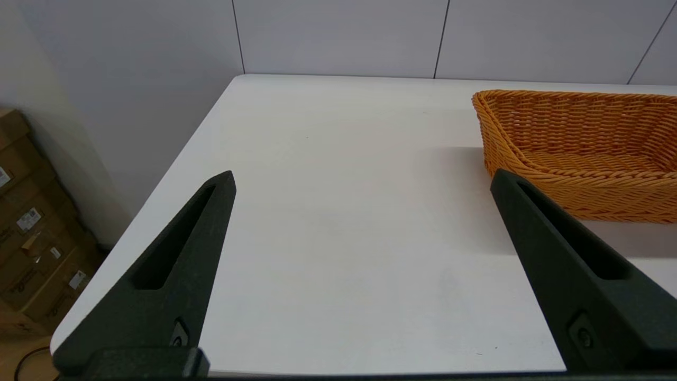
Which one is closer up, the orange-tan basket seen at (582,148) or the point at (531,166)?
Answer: the point at (531,166)
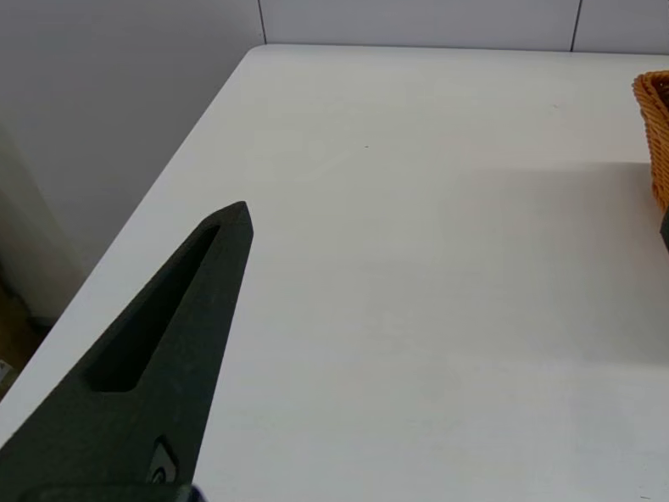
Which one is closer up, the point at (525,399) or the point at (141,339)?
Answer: the point at (141,339)
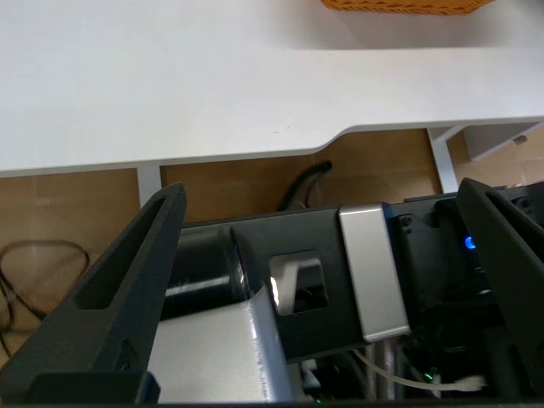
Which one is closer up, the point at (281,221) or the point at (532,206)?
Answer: the point at (281,221)
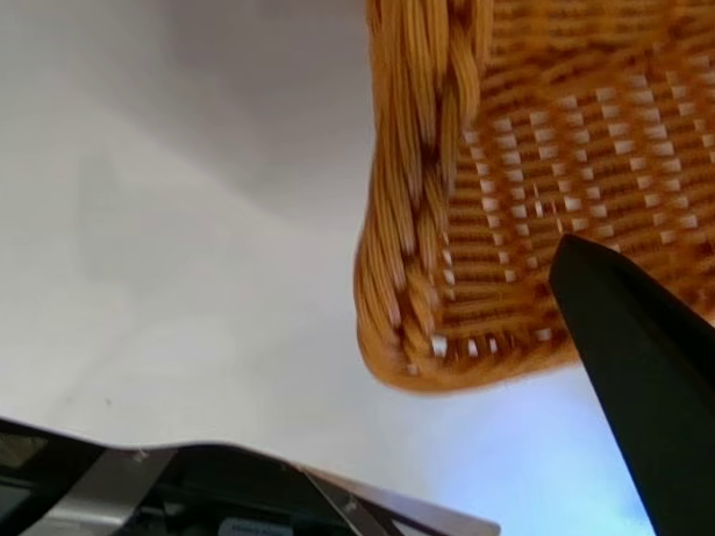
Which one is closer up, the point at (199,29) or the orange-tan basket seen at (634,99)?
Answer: the point at (199,29)
